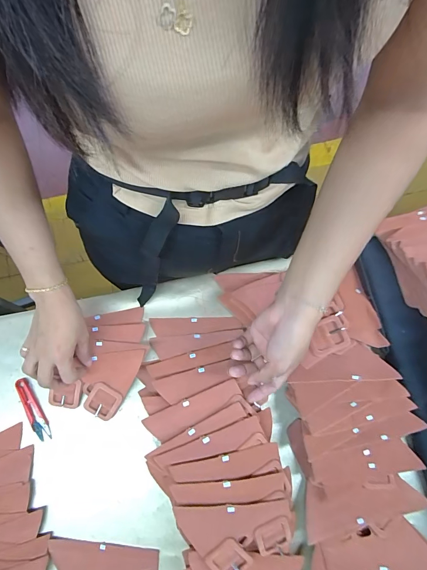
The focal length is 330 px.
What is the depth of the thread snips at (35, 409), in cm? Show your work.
Edge pixels: (17, 380), (44, 440)
Real size ≈ 10.3 cm
Apparent size = √((44 − 17)² + (440 − 380)²) = 66 px
Distance = focal length × real size ÷ apparent size = 330 × 10.3 ÷ 66 = 51.5 cm
